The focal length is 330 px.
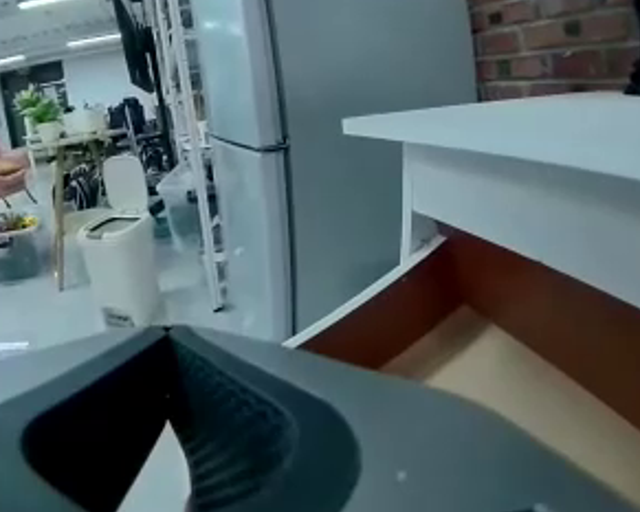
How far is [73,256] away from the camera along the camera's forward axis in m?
1.558

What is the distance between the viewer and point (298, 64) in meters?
0.519

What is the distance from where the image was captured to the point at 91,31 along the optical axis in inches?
101.58

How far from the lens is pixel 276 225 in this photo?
614mm

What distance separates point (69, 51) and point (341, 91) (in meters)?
4.165

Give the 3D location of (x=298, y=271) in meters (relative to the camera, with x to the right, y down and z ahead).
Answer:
(-0.042, 0.030, 0.680)

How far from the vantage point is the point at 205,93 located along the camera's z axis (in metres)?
0.822

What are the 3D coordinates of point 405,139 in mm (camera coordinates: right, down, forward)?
(64, -78, 240)

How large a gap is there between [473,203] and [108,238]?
1.001 m

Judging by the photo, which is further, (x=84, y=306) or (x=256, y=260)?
(x=84, y=306)

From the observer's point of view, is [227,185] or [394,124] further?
[227,185]

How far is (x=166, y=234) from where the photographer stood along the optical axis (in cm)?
188.3

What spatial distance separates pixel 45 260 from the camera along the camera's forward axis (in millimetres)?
1456

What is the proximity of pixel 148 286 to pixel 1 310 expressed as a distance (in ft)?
2.520

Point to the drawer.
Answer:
(528, 374)

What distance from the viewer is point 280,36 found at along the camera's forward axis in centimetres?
48.6

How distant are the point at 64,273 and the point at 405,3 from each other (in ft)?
5.921

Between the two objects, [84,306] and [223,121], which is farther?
[84,306]
